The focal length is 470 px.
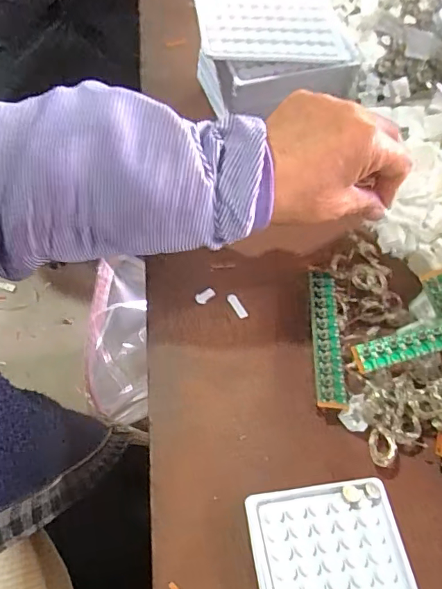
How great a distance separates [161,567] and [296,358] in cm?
18.7

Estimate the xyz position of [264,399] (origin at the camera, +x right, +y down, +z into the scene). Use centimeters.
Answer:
(3.3, 8.2, 35.8)

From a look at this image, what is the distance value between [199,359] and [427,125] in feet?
0.98

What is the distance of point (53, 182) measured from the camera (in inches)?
11.35

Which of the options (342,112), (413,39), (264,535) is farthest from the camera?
(413,39)

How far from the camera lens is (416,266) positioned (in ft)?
1.46

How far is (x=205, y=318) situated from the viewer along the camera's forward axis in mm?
391

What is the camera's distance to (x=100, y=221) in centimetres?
30.1

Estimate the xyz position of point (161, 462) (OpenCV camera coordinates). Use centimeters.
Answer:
(-4.4, 12.3, 32.6)

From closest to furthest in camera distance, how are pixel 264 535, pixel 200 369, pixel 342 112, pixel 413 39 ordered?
pixel 264 535 < pixel 342 112 < pixel 200 369 < pixel 413 39

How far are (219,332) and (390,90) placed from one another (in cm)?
27.7

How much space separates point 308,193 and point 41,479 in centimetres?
26.4

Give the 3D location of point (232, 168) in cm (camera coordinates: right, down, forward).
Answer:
(0.6, -7.6, 30.4)

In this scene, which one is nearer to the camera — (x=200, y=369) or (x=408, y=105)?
(x=200, y=369)

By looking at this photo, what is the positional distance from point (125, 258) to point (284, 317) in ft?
1.72

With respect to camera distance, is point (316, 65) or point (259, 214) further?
point (316, 65)

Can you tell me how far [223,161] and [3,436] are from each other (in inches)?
8.48

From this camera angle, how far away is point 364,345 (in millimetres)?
362

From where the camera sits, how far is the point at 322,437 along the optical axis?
1.146 feet

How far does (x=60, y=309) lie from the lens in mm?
1187

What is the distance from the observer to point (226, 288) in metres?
0.41

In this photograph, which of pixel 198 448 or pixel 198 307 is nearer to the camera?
pixel 198 448

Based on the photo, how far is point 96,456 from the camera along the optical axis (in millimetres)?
437
